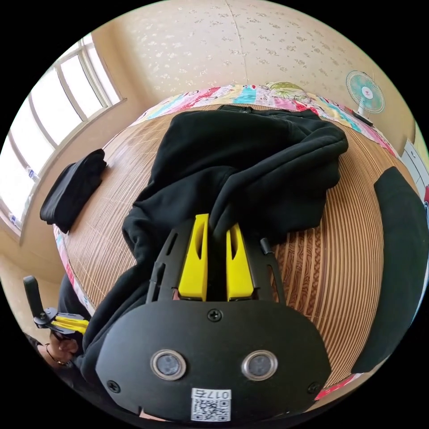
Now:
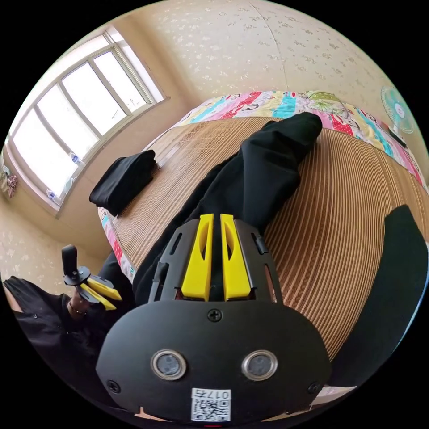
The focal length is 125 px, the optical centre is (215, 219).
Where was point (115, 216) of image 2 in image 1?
[66, 234]
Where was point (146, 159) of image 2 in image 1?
[94, 159]
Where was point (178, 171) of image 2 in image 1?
[127, 167]
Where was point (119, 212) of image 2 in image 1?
[70, 228]
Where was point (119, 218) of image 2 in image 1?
[69, 234]
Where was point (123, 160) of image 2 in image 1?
[72, 166]
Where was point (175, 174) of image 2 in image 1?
[124, 171]
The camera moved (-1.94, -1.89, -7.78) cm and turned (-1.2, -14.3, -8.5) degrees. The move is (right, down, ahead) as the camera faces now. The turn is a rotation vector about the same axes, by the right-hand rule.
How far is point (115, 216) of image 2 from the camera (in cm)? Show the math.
Same point in image 1: (66, 234)
Lens distortion: too large to triangulate
Estimated depth ≈ 46.8 cm
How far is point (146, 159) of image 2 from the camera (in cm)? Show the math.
Same point in image 1: (94, 159)
Lens distortion: too large to triangulate
Estimated depth ≈ 47.0 cm
